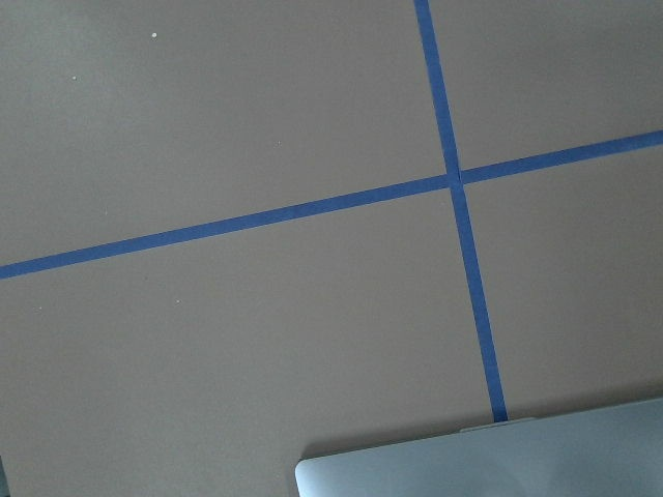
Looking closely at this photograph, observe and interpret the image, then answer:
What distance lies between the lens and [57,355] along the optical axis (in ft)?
1.253

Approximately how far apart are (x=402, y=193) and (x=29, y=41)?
318 millimetres

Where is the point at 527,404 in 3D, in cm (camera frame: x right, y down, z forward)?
(15.4, 12.1, 37.7)

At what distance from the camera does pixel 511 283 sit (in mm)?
376

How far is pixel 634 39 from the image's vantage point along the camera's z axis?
0.371 meters

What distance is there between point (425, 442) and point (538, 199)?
0.682 feet

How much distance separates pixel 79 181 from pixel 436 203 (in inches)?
11.11

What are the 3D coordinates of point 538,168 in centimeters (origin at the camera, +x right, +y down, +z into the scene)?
(15.9, -6.4, 37.1)

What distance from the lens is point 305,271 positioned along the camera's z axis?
378 mm

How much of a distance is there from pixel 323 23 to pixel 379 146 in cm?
10.6

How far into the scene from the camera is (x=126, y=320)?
0.381 m

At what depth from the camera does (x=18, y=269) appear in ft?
1.247

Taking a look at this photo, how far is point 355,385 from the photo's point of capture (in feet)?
1.243

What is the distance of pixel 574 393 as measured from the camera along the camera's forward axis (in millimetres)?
376

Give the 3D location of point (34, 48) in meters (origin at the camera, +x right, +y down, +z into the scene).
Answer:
(-0.235, -0.161, 0.379)

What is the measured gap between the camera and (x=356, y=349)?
0.378 metres

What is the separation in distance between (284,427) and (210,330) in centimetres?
9.6

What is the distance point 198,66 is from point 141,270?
167 millimetres
